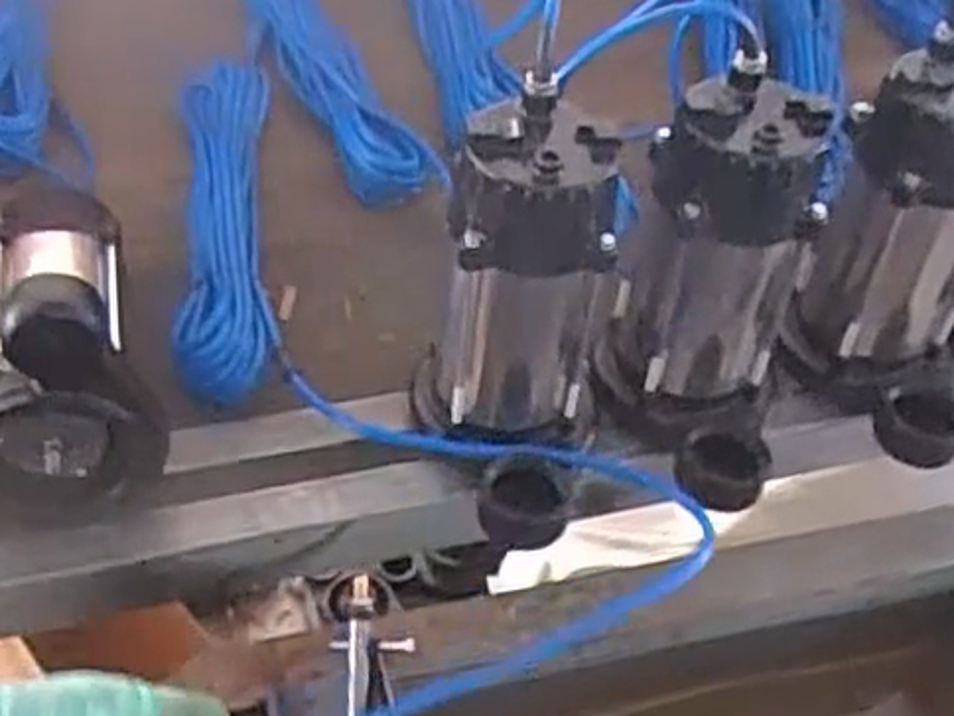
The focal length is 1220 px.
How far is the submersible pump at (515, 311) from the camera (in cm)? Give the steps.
Edges: (573, 105), (488, 540)
Real size ≈ 25.9 cm
Apparent size = √((573 − 488)² + (540 − 105)²) = 443 px
Distance = focal length × real size ÷ apparent size = 1220 × 25.9 ÷ 443 = 71.3 cm
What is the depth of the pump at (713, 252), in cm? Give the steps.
Edges: (764, 57), (677, 481)
Real size ≈ 26.4 cm
Apparent size = √((764 − 677)² + (481 − 57)²) = 433 px
Distance = focal length × real size ÷ apparent size = 1220 × 26.4 ÷ 433 = 74.4 cm
